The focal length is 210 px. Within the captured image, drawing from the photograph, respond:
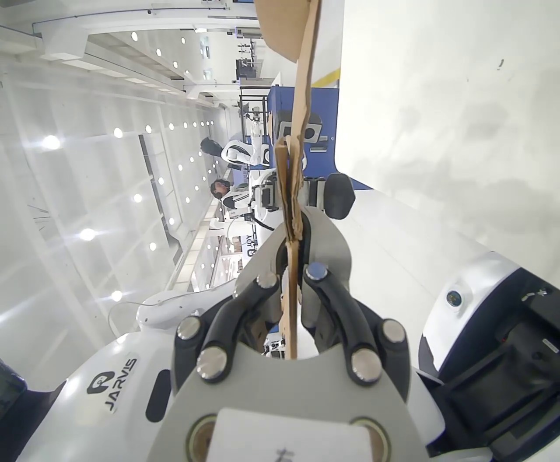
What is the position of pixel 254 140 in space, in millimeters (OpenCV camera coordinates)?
(-324, -828, 2080)

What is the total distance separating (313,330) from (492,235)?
288 millimetres

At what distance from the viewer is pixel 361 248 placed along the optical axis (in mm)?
2067

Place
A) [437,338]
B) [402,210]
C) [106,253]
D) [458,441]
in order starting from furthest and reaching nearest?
[106,253], [402,210], [437,338], [458,441]

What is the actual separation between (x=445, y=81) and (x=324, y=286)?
37.9 cm

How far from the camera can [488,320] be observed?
1.808ft

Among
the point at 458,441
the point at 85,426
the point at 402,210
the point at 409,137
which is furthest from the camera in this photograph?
the point at 402,210

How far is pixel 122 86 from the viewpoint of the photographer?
469.4cm

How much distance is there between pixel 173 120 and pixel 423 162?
8.078 metres

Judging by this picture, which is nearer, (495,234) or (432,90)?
(495,234)

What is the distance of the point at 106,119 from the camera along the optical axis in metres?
4.211

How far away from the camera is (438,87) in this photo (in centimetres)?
30.8

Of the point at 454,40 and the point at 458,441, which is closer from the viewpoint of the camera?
the point at 454,40

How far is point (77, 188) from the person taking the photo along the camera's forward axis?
344.8 centimetres

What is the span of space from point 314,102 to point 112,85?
229.67 inches

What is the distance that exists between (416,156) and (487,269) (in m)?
0.413

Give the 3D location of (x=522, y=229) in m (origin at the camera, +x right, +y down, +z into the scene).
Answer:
(0.255, 0.007, 0.219)

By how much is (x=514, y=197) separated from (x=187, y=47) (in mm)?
8716

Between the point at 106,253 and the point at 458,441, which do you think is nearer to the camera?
the point at 458,441

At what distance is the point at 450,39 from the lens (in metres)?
0.277

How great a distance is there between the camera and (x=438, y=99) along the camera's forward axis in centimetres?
30.9

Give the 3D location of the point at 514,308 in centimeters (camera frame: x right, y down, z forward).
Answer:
(59.8, 22.7, 52.9)

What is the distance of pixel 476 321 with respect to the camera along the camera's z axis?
555mm
